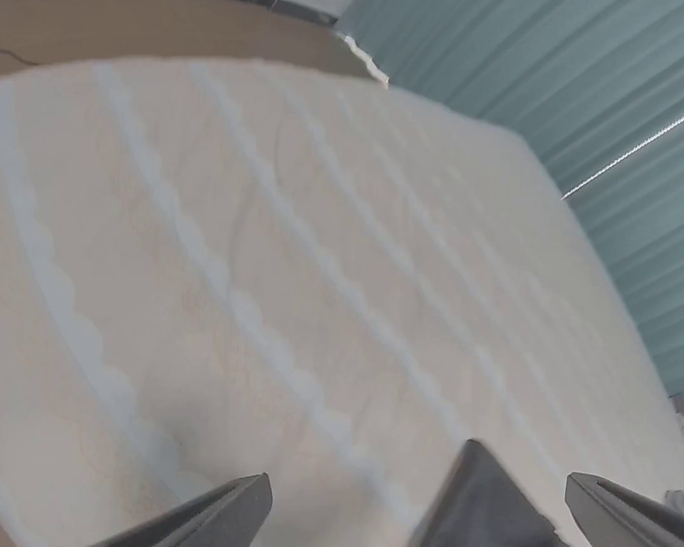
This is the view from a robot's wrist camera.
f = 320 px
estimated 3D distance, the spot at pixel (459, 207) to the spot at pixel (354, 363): 0.287 m
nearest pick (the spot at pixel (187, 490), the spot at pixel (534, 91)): The spot at pixel (187, 490)
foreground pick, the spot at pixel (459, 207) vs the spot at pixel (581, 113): The spot at pixel (459, 207)
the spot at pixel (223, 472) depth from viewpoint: 0.132 m
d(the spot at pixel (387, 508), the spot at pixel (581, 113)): 1.659 m
